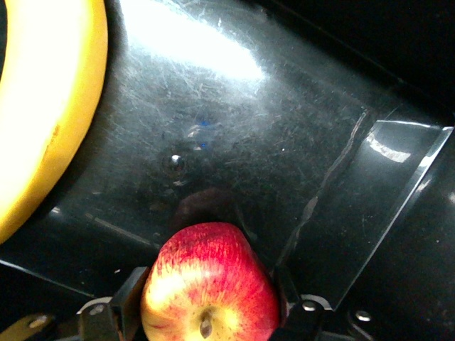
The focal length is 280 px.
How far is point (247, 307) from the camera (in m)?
0.127
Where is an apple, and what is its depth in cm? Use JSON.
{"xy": [210, 283], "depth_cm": 12.8}
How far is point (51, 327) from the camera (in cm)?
10.1
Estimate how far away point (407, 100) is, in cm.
16.9
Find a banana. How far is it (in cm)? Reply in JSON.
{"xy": [43, 114], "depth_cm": 12.4}
